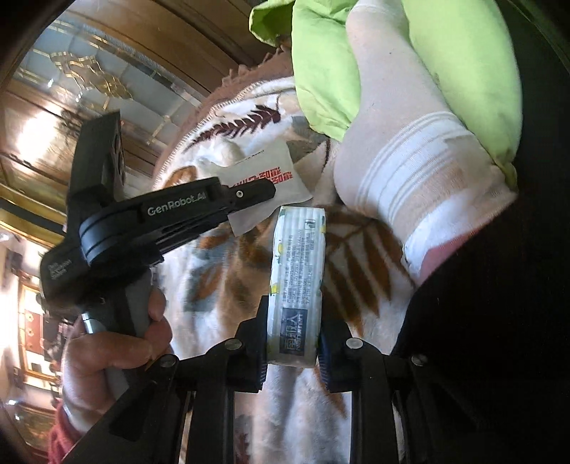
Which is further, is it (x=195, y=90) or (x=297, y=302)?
(x=195, y=90)

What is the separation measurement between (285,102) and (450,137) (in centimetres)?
21.2

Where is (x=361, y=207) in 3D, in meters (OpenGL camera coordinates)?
(0.049, 0.026, -0.146)

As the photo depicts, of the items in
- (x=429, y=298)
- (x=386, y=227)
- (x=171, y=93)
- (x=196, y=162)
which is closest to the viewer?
(x=429, y=298)

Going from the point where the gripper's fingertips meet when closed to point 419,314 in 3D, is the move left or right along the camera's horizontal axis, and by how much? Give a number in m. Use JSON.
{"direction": "right", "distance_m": 0.058}

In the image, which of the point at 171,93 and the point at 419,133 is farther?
the point at 171,93

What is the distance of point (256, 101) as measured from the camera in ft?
0.84

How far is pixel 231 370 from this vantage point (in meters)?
0.07

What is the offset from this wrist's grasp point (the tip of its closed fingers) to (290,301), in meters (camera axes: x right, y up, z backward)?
(-0.001, 0.013, 0.038)

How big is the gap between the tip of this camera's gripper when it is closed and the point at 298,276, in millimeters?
43

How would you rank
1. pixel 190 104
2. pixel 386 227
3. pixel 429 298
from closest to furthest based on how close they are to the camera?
pixel 429 298 < pixel 386 227 < pixel 190 104

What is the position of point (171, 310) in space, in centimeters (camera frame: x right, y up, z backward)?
(-16.4, -8.8, -25.9)

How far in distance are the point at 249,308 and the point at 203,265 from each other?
0.08 m

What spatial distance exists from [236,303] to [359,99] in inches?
8.54

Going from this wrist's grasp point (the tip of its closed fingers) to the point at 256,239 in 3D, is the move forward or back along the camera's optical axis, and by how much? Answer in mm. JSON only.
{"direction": "forward", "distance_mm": 71}

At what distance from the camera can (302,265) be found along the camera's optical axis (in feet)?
0.31

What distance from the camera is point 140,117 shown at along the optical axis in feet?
2.52

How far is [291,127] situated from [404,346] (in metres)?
0.23

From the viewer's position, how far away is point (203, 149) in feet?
1.05

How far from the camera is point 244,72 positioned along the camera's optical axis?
310mm

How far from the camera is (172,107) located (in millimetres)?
770

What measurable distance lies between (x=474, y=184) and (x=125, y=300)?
180 mm

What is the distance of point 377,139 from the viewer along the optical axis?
11.2 cm

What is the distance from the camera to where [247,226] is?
0.562 feet

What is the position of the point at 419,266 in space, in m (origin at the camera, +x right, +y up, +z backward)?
(0.067, -0.011, -0.100)

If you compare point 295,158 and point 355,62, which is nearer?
point 355,62

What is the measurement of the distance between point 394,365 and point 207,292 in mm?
204
